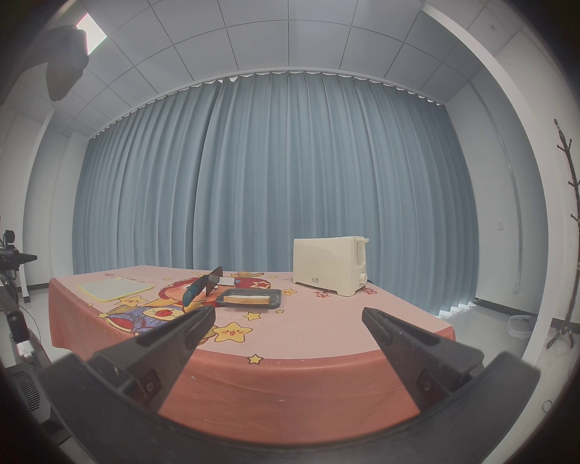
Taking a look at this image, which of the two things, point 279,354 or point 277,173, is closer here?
point 279,354

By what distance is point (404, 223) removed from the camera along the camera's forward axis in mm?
1259

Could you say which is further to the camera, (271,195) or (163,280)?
(271,195)

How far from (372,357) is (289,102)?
1.86 meters

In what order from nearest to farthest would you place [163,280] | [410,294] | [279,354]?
[279,354] < [163,280] < [410,294]

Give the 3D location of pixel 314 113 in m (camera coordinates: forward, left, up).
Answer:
(1.298, -0.230, 1.154)

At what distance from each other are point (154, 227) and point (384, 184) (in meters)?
2.23

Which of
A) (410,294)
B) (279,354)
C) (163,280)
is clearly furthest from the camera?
(410,294)

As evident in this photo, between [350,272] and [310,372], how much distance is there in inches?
11.78

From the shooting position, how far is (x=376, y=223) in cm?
126.0

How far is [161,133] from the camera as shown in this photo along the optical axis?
125.7cm

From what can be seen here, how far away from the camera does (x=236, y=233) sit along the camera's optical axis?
1.24 m

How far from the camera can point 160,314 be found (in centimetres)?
24.9

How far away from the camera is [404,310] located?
0.28 meters

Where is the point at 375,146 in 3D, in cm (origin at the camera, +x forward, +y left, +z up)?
(129.5, -83.0, 82.8)

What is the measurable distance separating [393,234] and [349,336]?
4.356 feet

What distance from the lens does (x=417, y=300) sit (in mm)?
1213

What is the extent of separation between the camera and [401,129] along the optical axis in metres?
1.31

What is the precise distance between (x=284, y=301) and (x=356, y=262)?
0.23 m

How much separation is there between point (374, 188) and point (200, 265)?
1.66 metres

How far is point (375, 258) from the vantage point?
124.1 cm

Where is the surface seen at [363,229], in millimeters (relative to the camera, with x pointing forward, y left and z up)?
(1253, -617, 17)

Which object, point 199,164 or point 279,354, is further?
point 199,164
